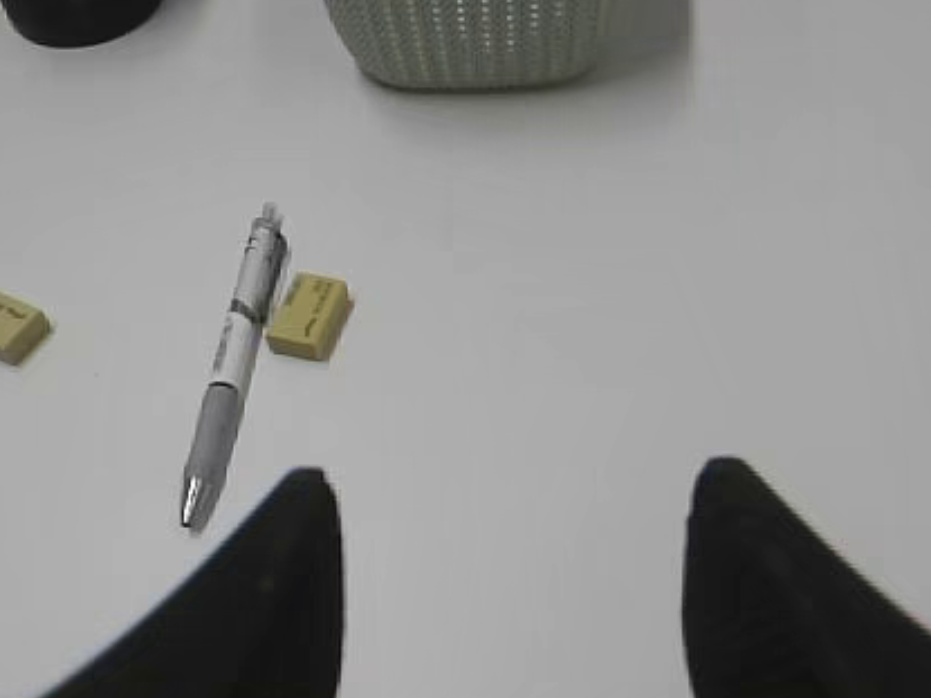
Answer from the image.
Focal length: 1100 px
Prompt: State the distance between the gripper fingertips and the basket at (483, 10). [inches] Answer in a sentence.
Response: It measures 14.3 inches.

